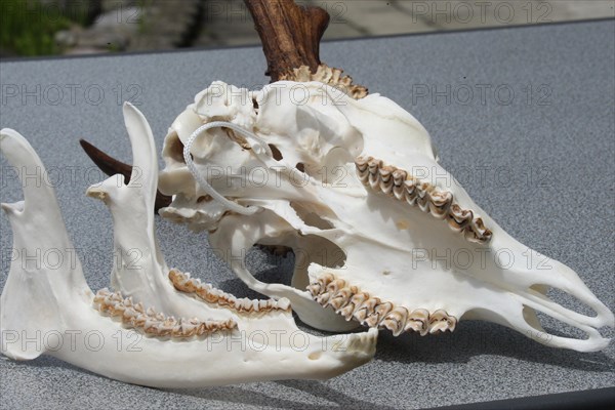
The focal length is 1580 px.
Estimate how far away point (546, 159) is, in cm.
83.6
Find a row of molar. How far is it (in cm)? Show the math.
Position in the image: (377, 309)
Endpoints: (308, 288), (454, 329)
Apparent size = √((454 - 308)² + (329 - 288)²) = 152 px
Actual size ≈ 5.8 cm
Distance from the camera = focal length · actual size / apparent size = 1580 · 5.8 / 152 = 60.3 cm
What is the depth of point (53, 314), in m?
0.605
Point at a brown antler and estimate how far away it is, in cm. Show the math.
Position in the image: (118, 169)
Endpoints: (79, 141), (168, 205)
Apparent size = √((168 - 79)² + (205 - 141)²) = 110 px
Actual size ≈ 5.1 cm
Distance from the camera = focal length · actual size / apparent size = 1580 · 5.1 / 110 = 73.3 cm
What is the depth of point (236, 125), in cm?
62.6
